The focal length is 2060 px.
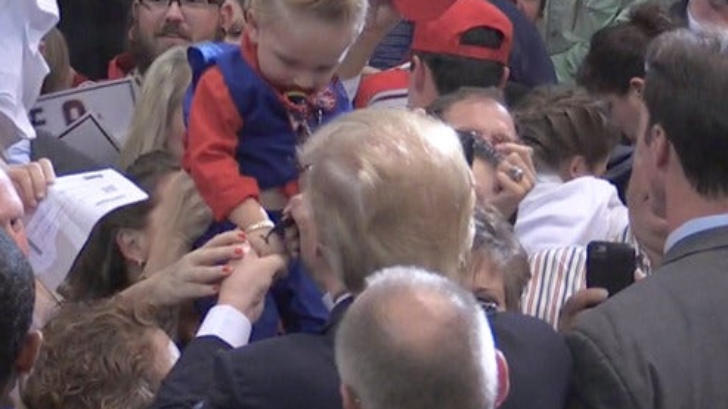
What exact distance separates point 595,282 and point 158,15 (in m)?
3.24

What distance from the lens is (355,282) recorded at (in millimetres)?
3626

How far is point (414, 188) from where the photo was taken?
3603 mm

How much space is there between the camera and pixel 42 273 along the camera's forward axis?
517cm

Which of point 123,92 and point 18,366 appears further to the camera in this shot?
point 123,92

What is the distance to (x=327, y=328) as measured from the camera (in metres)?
3.66

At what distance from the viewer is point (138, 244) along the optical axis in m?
5.50

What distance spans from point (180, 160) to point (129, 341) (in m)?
1.71

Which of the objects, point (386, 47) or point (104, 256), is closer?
point (104, 256)

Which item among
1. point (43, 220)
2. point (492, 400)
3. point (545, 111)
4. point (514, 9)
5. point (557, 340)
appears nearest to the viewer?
point (492, 400)

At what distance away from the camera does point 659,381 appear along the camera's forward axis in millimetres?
3553

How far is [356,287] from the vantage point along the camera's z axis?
3.63 meters

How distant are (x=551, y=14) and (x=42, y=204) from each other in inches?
160

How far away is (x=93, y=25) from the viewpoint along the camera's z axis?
27.0ft

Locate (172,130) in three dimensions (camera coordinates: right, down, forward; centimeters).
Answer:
(-60, -23, 637)

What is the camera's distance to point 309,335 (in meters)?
3.66

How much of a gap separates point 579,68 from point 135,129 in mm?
2057

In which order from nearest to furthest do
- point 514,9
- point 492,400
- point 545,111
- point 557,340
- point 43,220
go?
1. point 492,400
2. point 557,340
3. point 43,220
4. point 545,111
5. point 514,9

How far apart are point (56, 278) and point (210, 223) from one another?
46cm

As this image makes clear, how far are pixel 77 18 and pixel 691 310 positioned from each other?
504cm

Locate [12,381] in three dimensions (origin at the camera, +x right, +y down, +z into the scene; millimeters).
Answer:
(-596, 301, 3481)

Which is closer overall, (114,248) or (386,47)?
(114,248)

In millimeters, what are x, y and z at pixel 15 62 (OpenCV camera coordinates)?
(-1082, -440, 6366)
